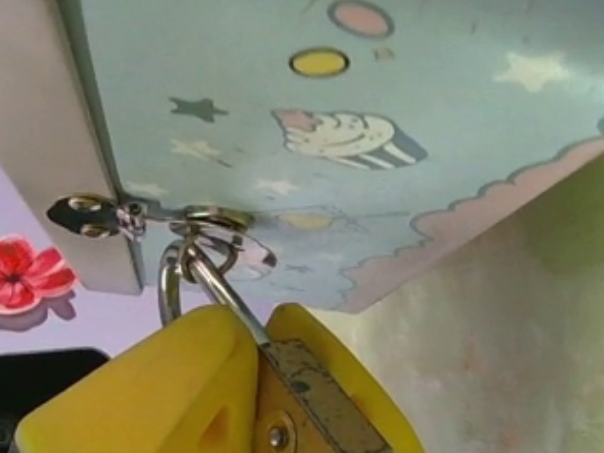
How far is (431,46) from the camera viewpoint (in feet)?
0.215

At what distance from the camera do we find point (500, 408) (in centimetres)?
20.0

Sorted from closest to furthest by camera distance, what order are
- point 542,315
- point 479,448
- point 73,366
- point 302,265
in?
point 302,265
point 542,315
point 73,366
point 479,448

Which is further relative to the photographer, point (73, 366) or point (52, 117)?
point (73, 366)

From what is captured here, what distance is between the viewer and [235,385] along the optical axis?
10.0 cm

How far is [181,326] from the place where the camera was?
0.357ft

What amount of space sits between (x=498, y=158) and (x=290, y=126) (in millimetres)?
24

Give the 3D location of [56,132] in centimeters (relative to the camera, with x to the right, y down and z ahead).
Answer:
(-3.0, -1.2, 9.6)

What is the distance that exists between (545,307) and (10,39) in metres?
0.132

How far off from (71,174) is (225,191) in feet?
0.073

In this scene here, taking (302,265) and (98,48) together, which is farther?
(302,265)

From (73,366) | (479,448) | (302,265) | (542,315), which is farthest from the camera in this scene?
(479,448)

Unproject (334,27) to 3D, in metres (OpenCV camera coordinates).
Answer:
(0.003, -0.017, 0.066)

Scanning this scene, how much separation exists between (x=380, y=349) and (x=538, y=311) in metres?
0.149

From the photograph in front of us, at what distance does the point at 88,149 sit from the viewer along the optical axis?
10.1 centimetres

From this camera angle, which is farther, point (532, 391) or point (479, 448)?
point (479, 448)

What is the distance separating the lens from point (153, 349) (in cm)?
10.8

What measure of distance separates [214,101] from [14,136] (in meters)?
0.031

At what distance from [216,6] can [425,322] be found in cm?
20.2

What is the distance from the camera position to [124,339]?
2.279 feet

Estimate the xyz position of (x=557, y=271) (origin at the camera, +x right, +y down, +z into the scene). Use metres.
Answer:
(0.057, 0.010, 0.162)

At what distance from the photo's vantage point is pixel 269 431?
99 mm

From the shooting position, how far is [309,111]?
0.081m
